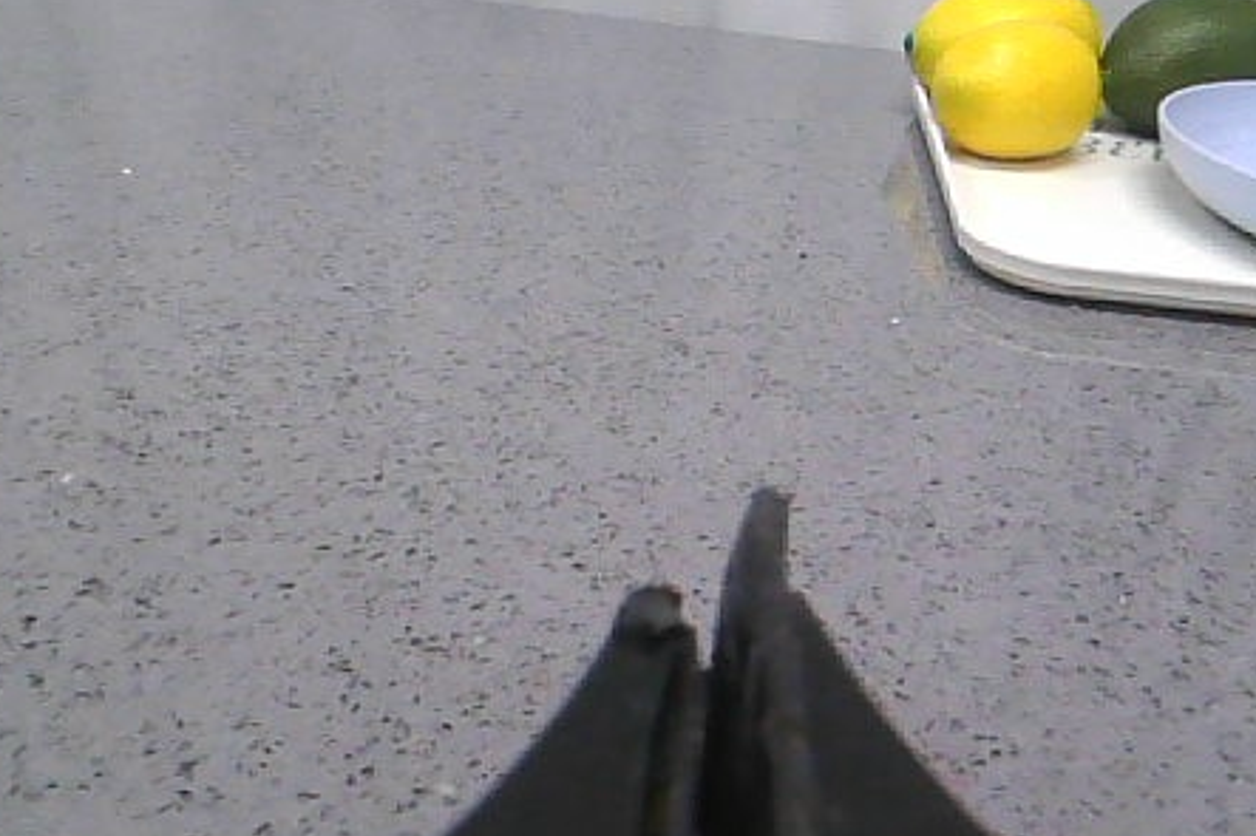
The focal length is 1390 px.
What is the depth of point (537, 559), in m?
0.28
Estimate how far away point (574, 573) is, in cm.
27.3
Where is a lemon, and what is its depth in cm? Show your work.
Position in the image: (1016, 89)
Endpoints: (931, 89), (1098, 89)
Size in the image = 1098 − 931 = 167 px
Real size ≈ 6.7 cm
Depth = focal length × real size / size in the image = 1390 × 6.7 / 167 = 55.8 cm
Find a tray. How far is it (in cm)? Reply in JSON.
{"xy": [1098, 222], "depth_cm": 50.9}
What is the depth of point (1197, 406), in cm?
37.4
